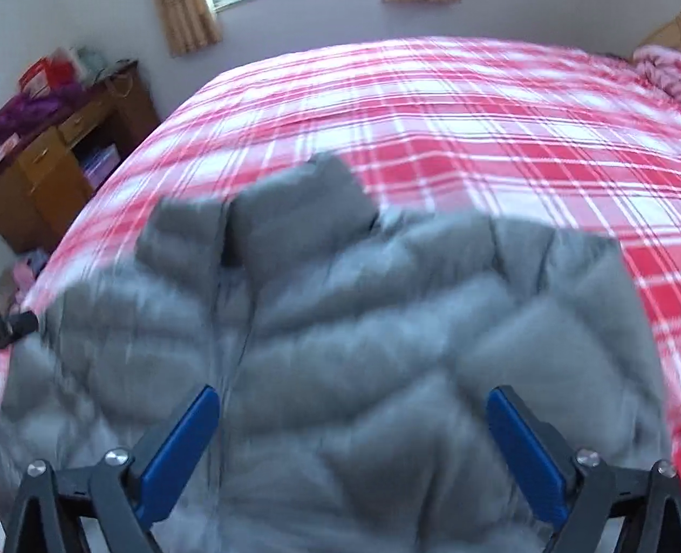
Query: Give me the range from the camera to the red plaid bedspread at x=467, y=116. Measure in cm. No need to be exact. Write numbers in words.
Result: thirty-eight centimetres
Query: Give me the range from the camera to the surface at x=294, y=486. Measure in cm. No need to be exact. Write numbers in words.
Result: thirteen centimetres
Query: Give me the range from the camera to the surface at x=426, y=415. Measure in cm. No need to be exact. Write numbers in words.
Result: thirteen centimetres
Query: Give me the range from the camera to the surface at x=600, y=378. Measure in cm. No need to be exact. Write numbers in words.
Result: eleven centimetres
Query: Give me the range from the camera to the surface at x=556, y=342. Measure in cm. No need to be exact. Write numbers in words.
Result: thirteen centimetres
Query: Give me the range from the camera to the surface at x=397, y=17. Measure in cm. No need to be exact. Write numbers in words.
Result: one hundred thirty-five centimetres
